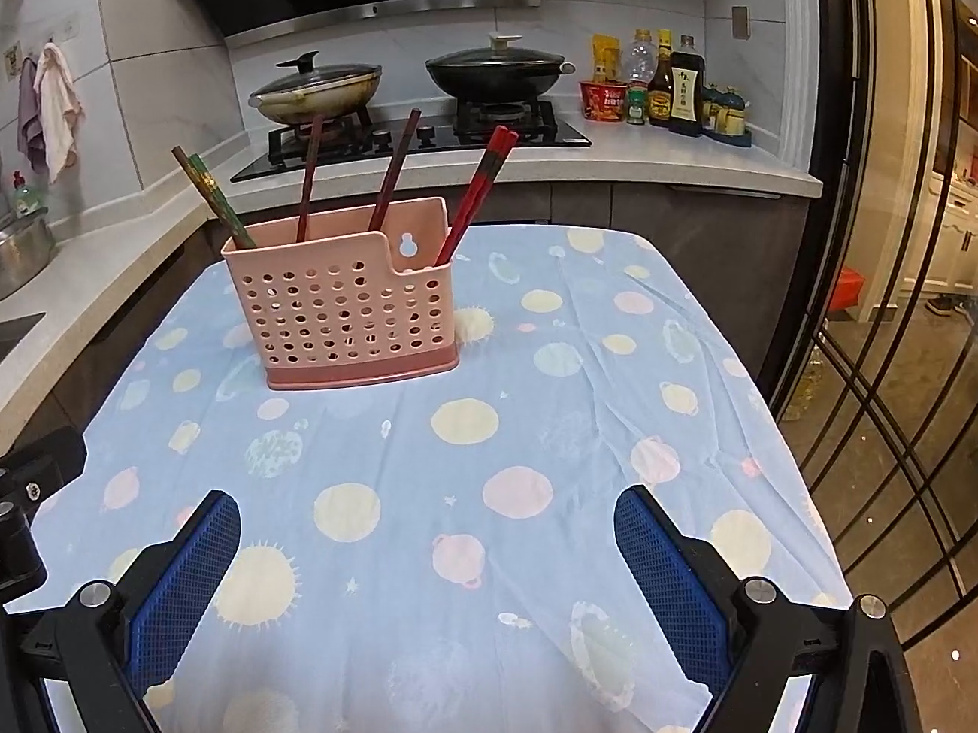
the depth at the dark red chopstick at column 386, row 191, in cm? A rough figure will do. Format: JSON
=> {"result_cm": 37}
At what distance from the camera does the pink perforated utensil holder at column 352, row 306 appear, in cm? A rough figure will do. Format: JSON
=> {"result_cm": 37}
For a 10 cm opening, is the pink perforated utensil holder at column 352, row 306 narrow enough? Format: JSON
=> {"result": false}
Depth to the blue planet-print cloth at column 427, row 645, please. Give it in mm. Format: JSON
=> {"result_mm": 237}
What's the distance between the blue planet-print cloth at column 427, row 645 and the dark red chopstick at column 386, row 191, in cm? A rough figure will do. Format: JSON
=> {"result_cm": 34}
